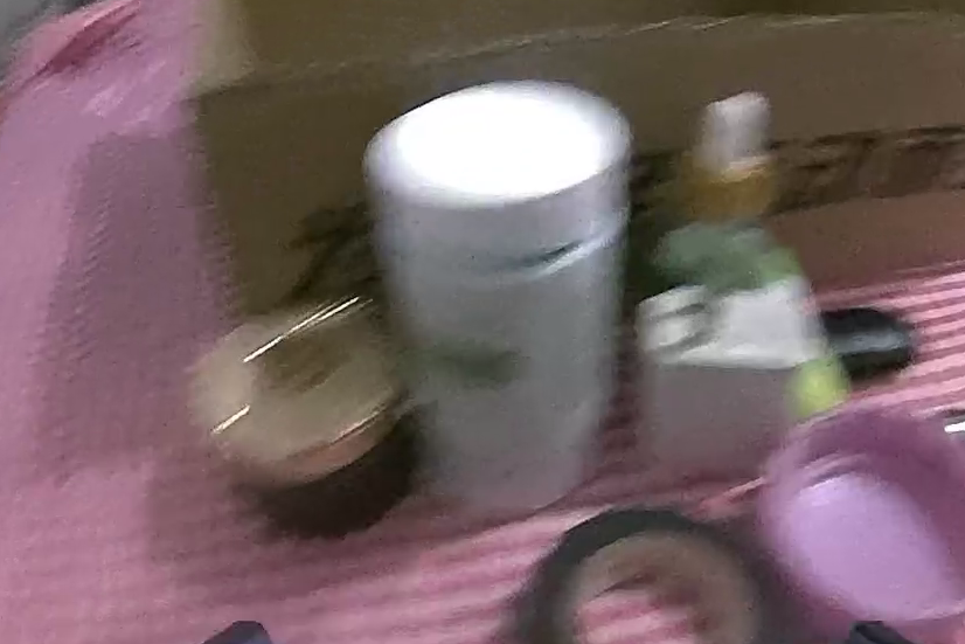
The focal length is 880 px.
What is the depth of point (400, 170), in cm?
17.6
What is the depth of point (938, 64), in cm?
24.7
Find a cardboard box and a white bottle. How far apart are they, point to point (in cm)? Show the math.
Cardboard box: pixel (910, 80), depth ~ 25.0 cm
White bottle: pixel (494, 186), depth ~ 17.1 cm
Difference in the image plane ~ 14.2 cm
Depth difference = 25.0 - 17.1 = 7.9 cm
Straight-line distance = sqrt(difference in the image plane**2 + depth difference**2) = sqrt(14.2**2 + 7.9**2) = 16.2 cm
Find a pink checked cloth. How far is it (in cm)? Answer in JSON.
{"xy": [54, 528], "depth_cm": 24.2}
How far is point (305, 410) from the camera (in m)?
0.217
